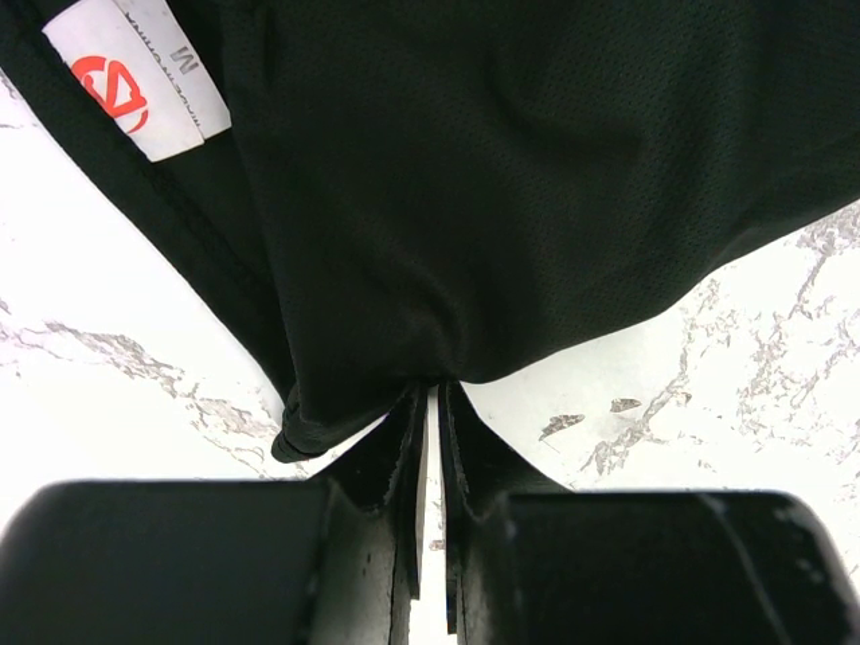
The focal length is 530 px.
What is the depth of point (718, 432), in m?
0.169
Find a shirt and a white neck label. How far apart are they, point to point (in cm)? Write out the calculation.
Shirt: at (538, 176), depth ≈ 11.2 cm
White neck label: at (136, 67), depth ≈ 10.8 cm
Gap across the image ≈ 8.6 cm
Depth gap = 11.2 − 10.8 = 0.4 cm
Total distance = √(gap across the image² + depth gap²) = √(8.6² + 0.4²) = 8.6 cm
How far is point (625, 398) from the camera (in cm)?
15.9
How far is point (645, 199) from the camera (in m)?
0.114
